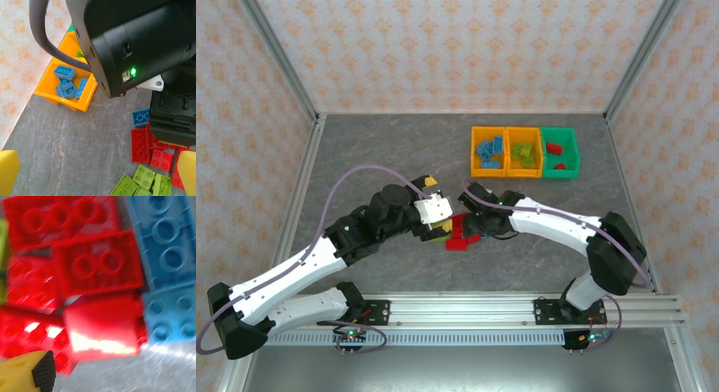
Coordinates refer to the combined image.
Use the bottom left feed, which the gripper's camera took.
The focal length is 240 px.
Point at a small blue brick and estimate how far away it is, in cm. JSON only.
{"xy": [176, 313], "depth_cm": 13.8}
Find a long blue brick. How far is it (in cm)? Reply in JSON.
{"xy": [166, 228], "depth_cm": 13.1}
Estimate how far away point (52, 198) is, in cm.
13.8
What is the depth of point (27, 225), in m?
0.140
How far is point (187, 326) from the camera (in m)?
0.138
